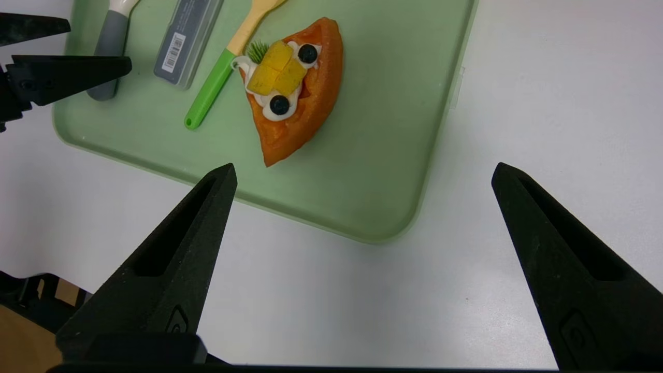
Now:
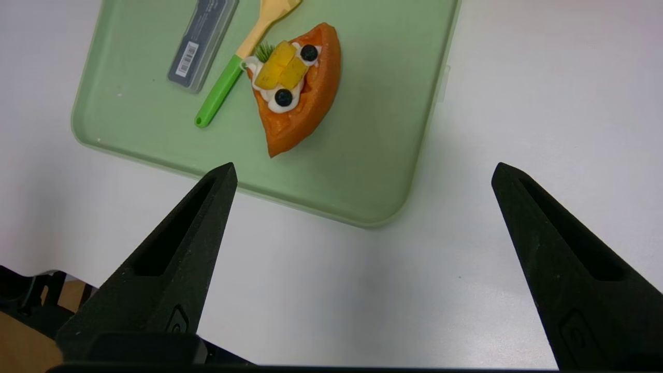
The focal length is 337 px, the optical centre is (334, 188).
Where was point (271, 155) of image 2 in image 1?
[267, 165]
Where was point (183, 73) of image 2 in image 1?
[170, 69]
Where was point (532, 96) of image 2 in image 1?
[556, 103]
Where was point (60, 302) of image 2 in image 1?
[57, 297]
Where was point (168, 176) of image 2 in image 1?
[159, 181]
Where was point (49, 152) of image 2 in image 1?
[32, 150]
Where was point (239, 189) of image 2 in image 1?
[236, 196]
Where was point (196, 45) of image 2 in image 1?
[182, 37]
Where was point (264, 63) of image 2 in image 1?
[257, 65]
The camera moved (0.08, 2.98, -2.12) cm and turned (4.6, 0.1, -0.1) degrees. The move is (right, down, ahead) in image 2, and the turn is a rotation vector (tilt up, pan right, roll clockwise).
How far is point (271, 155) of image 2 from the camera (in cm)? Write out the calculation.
Same point in image 1: (267, 165)
Lens distortion: small
Corrected for the turn = (267, 165) rotated by (-4.6, -0.1, 0.1) degrees = (267, 192)
Disparity in y = 192 - 155 = 37 px
Pixels from centre = 192 - 188 = 4 px
Depth = (focal length * move down - pixels from centre * move ahead) / disparity = (337 * 2.98 - 4 * (-2.12)) / 37 = (1004.26 - (-8.48)) / 37 = 1012.74 / 37 = 27.4 cm
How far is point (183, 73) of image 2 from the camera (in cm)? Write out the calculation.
Same point in image 1: (170, 69)
Lens distortion: small
Corrected for the turn = (170, 69) rotated by (-4.6, -0.1, 0.1) degrees = (173, 98)
Disparity in y = 98 - 73 = 25 px
Pixels from centre = 98 - 188 = -90 px
Depth = (focal length * move down - pixels from centre * move ahead) / disparity = (337 * 2.98 - (-90) * (-2.12)) / 25 = (1004.26 - 190.8) / 25 = 813.46 / 25 = 32.5 cm
